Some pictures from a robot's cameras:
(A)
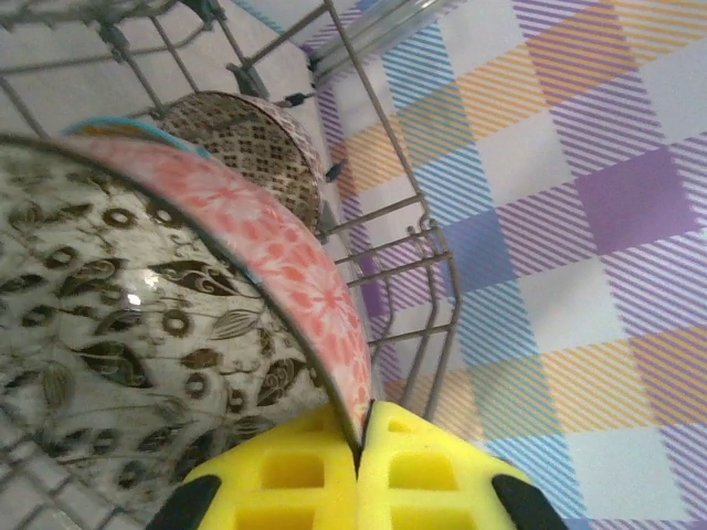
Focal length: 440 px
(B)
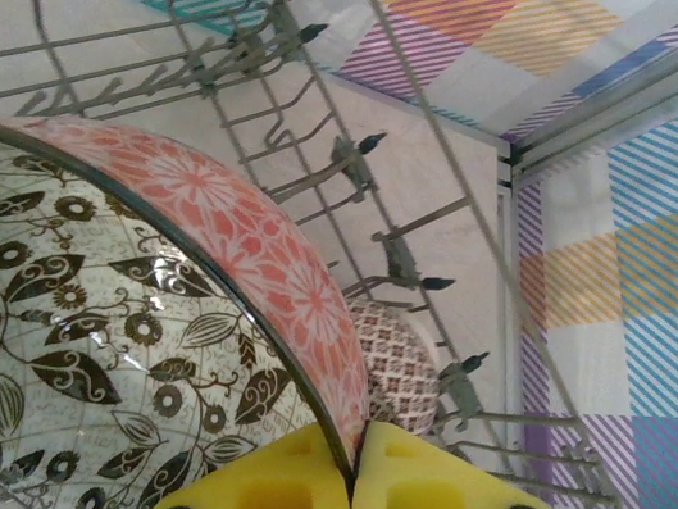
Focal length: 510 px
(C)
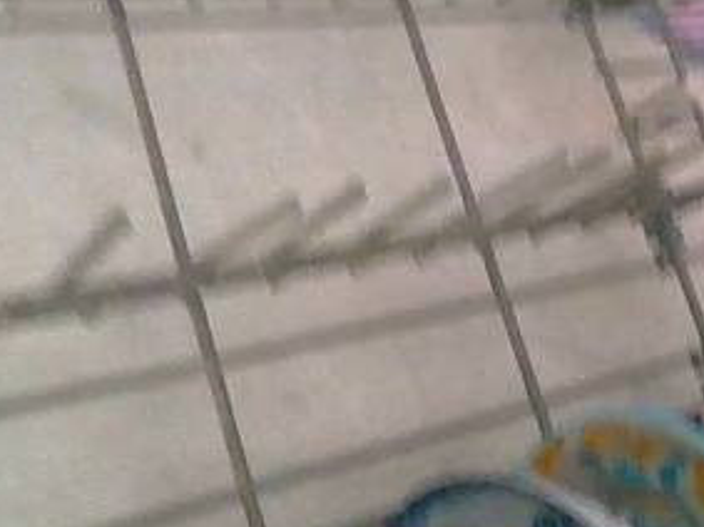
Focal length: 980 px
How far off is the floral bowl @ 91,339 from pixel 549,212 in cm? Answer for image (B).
approx. 53.4 cm
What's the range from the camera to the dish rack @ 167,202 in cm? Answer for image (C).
approx. 32.5 cm
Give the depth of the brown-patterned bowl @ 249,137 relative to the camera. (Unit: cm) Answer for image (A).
approx. 25.5 cm
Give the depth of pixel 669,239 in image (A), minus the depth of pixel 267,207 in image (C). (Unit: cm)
5.8 cm
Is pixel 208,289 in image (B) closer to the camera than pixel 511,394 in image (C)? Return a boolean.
true
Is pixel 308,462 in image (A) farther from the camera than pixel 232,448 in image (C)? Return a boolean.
false
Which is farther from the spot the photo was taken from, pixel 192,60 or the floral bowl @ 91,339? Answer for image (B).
pixel 192,60
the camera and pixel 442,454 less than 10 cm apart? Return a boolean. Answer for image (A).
true
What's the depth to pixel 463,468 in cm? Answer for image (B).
approx. 7.2 cm
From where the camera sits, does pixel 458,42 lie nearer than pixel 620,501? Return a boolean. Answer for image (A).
false
